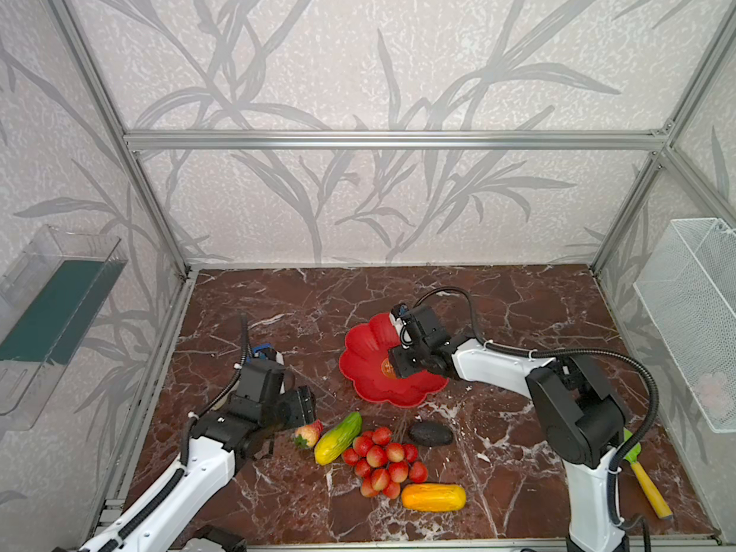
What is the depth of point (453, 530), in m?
0.81
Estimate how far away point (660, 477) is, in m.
0.87
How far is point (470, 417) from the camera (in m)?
0.95
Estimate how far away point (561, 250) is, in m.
1.25
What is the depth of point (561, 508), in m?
0.84
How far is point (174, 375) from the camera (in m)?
1.02
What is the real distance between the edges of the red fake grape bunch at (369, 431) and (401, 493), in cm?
12.9
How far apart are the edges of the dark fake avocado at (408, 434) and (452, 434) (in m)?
0.09
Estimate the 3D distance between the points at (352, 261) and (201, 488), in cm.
84.1
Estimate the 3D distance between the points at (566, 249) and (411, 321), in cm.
67.2
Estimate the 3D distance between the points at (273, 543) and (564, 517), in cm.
54.6
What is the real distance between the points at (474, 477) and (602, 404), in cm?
39.2
